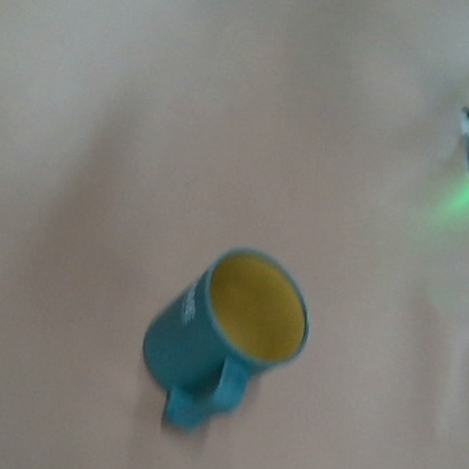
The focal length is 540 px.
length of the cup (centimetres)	11.6
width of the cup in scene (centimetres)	7.0
